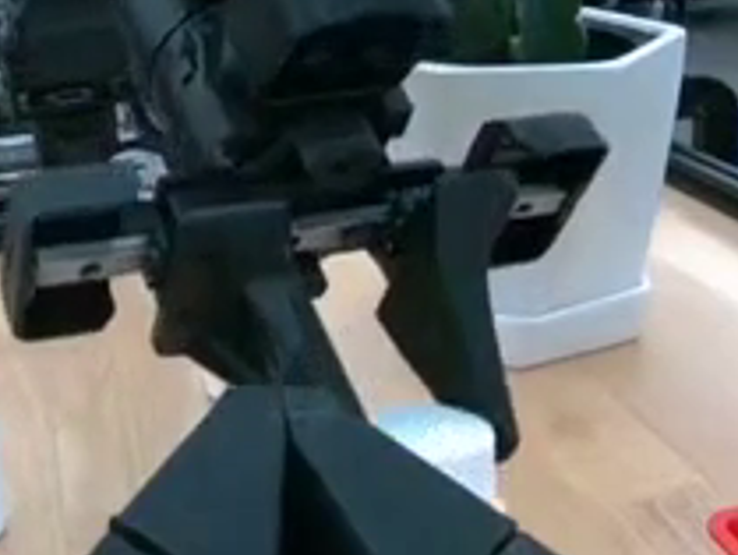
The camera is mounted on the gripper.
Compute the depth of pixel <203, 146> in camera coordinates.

About 32.6 cm.

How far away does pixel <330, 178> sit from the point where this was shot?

Pixel <330, 178> sits about 32.3 cm away.

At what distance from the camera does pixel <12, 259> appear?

Roughly 29.2 cm.

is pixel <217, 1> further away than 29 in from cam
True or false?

False.

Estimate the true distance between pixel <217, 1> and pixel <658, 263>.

About 36.3 cm.

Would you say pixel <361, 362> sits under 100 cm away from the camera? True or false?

True.

